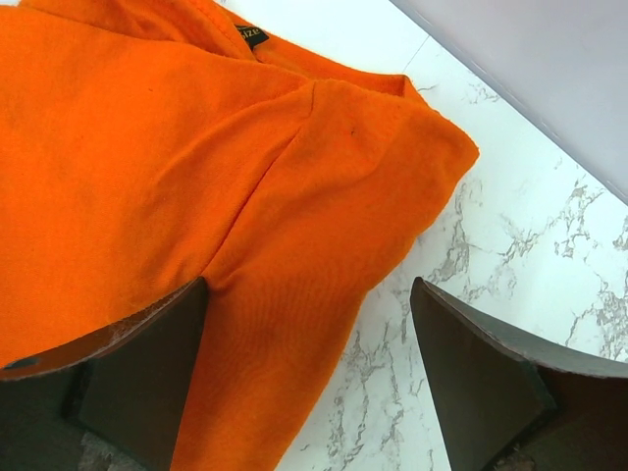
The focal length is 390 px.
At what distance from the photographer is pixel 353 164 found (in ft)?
0.51

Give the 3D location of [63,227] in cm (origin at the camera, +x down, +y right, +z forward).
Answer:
(-0.3, -9.3, 14.2)

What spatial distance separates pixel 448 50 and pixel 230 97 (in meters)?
0.12

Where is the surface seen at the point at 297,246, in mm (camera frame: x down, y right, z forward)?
(4, -6, 151)

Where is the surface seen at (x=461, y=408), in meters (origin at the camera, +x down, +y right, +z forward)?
(0.046, 0.040, 0.101)

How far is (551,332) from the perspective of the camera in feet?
0.62

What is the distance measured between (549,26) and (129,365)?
232 mm

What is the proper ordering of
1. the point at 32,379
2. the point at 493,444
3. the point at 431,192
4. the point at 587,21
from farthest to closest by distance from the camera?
the point at 587,21 → the point at 431,192 → the point at 493,444 → the point at 32,379

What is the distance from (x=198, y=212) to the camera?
0.15m

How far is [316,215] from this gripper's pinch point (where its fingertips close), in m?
0.03

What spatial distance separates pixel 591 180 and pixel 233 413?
0.21 meters

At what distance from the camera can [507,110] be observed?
196 millimetres

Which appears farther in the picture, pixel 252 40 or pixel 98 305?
pixel 252 40

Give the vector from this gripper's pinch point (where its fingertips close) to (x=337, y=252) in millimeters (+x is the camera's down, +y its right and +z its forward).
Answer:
(-14, 12, 4)

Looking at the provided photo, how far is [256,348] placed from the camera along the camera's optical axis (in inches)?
5.88

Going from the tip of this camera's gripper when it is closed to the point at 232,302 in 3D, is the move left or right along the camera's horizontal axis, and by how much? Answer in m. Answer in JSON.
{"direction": "left", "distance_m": 0.029}

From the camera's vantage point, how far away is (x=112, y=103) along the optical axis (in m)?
0.15

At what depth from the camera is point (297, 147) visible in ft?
0.50

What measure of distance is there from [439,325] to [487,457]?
0.129ft

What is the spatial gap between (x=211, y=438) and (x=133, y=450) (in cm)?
6.1

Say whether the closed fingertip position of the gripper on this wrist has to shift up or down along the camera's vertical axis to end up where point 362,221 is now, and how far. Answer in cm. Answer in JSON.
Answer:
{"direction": "up", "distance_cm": 2.7}

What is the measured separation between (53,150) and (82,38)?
45 millimetres

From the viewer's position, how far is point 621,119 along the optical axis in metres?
0.19

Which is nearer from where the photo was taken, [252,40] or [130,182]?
[130,182]

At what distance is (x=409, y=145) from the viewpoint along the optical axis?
15.9 cm

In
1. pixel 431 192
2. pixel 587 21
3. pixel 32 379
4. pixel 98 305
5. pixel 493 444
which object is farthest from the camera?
pixel 587 21

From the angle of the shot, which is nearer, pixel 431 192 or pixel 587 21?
pixel 431 192
